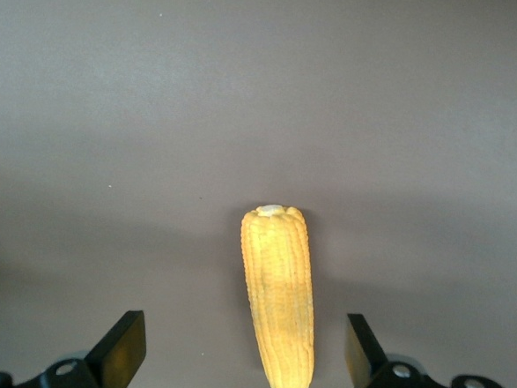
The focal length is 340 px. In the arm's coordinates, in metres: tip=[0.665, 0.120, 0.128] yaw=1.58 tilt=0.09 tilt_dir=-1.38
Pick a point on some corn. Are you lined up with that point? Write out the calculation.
Corn: at (275, 250)
Going straight down, the gripper lands at: (265, 263)
Gap right in the image: about 0.007 m
Gap up in the image: about 0.010 m
Image right, in the arm's axes = (cos(yaw), sin(yaw)) = (cos(1.58), sin(1.58)) = (-0.009, 1.000)
Image up, in the arm's axes = (-sin(yaw), cos(yaw)) = (-1.000, -0.009)
Move = gap right * image right + gap up * image up = 0.007 * (-0.009, 1.000) + 0.010 * (-1.000, -0.009) = (-0.010, 0.007) m
Goal = tip + move = (0.665, 0.120) + (-0.010, 0.007) = (0.655, 0.127) m
Distance to move = sqrt((-0.010)^2 + 0.007^2) = 0.012 m
Lined up (within 0.02 m)? 0.012 < 0.02, so yes
